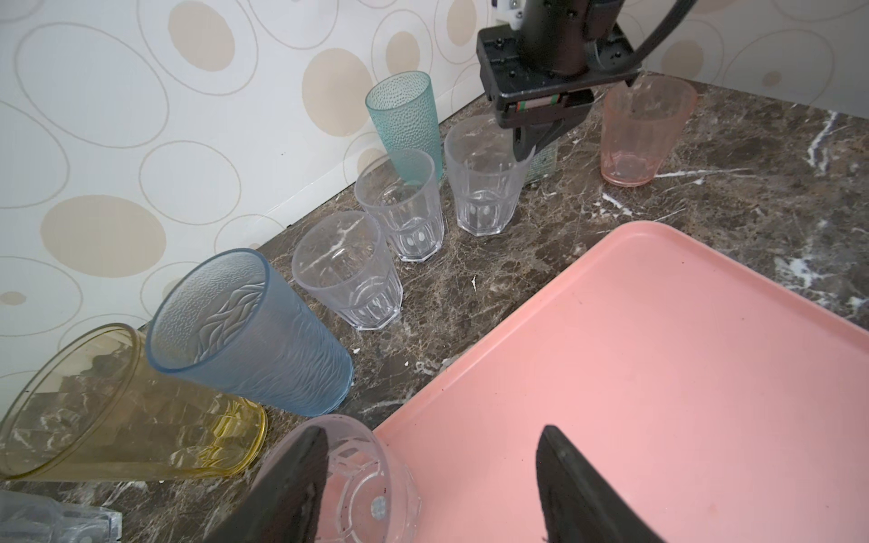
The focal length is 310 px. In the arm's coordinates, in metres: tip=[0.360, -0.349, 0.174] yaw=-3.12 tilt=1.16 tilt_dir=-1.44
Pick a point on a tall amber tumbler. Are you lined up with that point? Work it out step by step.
Tall amber tumbler: at (104, 419)
Spot straight below the gripper: (483, 497)
Offset right in the image: about -0.188 m
Offset up in the image: about 0.028 m
Image right, in the arm's axes = (cos(yaw), sin(yaw)) = (cos(-3.12), sin(-3.12)) = (-1.000, -0.022)
Image up, in the arm's axes = (-sin(yaw), cos(yaw)) = (0.022, -1.000)
Move = offset right * image right + offset up * image up = -0.188 * (-1.000, -0.022) + 0.028 * (0.022, -1.000) = (0.189, -0.024) m
Target = tip + move = (0.360, -0.349) + (0.189, -0.024) = (0.549, -0.373) m
Distance to move = sqrt(0.189^2 + (-0.024)^2) = 0.191 m
Lined up (within 0.02 m)? 0.191 >= 0.02, so no
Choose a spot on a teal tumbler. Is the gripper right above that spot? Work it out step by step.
Teal tumbler: at (412, 123)
Spot straight below the gripper: (483, 497)
Offset right in the image: about -0.032 m
Offset up in the image: about 0.320 m
Image right, in the arm's axes = (cos(yaw), sin(yaw)) = (cos(-3.12), sin(-3.12)) = (-1.000, -0.022)
Image up, in the arm's axes = (-sin(yaw), cos(yaw)) = (0.022, -1.000)
Move = offset right * image right + offset up * image up = -0.032 * (-1.000, -0.022) + 0.320 * (0.022, -1.000) = (0.039, -0.319) m
Target = tip + move = (0.360, -0.349) + (0.039, -0.319) = (0.399, -0.668) m
Distance to move = sqrt(0.039^2 + (-0.319)^2) = 0.321 m
Lined up (within 0.02 m)? 0.321 >= 0.02, so no
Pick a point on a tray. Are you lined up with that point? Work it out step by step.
Tray: at (698, 378)
Spot straight below the gripper: (483, 497)
Offset right in the image: about 0.163 m
Offset up in the image: about 0.061 m
Image right, in the arm's axes = (cos(yaw), sin(yaw)) = (cos(-3.12), sin(-3.12)) = (-1.000, -0.022)
Image up, in the arm's axes = (-sin(yaw), cos(yaw)) = (0.022, -1.000)
Move = offset right * image right + offset up * image up = 0.163 * (-1.000, -0.022) + 0.061 * (0.022, -1.000) = (-0.162, -0.065) m
Target = tip + move = (0.360, -0.349) + (-0.162, -0.065) = (0.198, -0.414) m
Distance to move = sqrt((-0.162)^2 + (-0.065)^2) = 0.175 m
Lined up (within 0.02 m)? 0.175 >= 0.02, so no
